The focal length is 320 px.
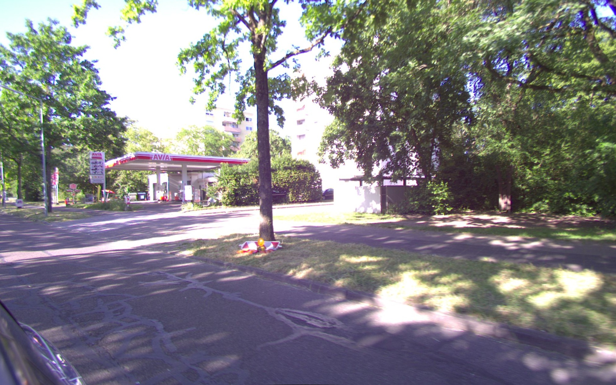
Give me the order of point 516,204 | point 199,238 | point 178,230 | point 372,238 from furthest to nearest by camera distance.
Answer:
point 516,204 > point 178,230 > point 199,238 > point 372,238

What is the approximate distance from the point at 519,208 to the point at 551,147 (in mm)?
3891

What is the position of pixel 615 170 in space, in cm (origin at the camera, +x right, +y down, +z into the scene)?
(960, -62, 982)

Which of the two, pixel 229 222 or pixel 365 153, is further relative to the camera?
pixel 365 153

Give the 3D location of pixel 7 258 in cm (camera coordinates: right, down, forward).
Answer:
(-775, 171, 839)

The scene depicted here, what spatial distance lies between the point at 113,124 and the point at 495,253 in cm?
3043

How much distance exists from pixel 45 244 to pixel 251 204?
16.7 meters

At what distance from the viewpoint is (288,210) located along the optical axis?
2511 cm

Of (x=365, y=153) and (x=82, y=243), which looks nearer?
(x=82, y=243)

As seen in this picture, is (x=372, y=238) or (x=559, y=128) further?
(x=559, y=128)

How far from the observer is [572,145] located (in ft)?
60.2

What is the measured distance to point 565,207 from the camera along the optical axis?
16.0 meters

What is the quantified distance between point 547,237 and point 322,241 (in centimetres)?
594

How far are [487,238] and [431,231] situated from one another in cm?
190

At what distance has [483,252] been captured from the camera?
281 inches

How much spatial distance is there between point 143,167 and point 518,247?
43.3m

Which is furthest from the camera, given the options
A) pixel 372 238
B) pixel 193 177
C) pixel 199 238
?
pixel 193 177

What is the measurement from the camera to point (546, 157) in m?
19.0

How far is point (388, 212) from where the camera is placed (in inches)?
729

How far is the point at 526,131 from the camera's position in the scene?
1889 centimetres

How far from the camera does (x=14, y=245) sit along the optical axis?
36.0 feet

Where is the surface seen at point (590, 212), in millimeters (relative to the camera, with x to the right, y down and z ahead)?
(13979, 1017, 15592)

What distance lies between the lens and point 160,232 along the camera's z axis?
1335 cm
